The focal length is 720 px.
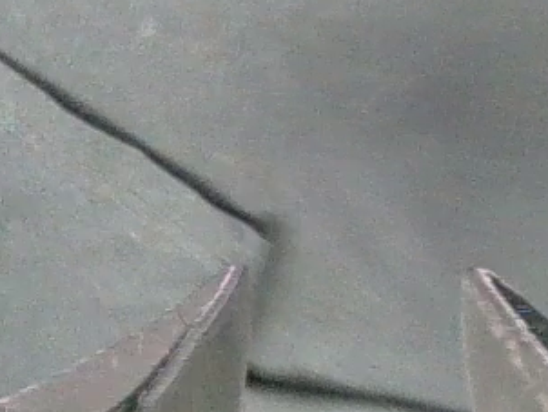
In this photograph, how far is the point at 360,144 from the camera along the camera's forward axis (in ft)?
0.64

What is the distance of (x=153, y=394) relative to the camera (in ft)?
0.29

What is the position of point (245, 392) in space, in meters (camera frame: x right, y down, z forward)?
(-0.009, 0.066, 0.257)

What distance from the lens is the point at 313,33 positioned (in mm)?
186

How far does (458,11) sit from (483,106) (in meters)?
0.03

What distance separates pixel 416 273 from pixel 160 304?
9.3 cm

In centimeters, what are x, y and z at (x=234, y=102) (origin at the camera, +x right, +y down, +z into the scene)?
(-1.1, -2.9, 20.5)

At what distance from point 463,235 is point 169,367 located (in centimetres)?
12.1

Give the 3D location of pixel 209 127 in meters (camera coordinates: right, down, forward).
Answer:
(-0.018, -0.023, 0.212)

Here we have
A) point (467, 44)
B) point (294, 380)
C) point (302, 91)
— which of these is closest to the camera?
point (467, 44)

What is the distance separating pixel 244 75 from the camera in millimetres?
200

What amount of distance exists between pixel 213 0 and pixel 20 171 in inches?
3.80

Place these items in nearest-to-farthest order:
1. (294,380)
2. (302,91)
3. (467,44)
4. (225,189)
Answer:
(467,44), (302,91), (225,189), (294,380)

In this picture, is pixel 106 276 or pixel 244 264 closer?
pixel 244 264

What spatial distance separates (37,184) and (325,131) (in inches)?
4.15

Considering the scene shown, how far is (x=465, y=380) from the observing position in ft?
0.72

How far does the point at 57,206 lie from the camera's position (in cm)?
24.8

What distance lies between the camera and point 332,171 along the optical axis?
203 mm

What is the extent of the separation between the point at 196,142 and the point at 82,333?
0.325 ft

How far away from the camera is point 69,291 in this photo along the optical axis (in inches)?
10.43

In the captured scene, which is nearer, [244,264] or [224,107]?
[224,107]

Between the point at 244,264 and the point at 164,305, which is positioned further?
the point at 164,305

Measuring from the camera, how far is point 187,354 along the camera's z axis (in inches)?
4.04
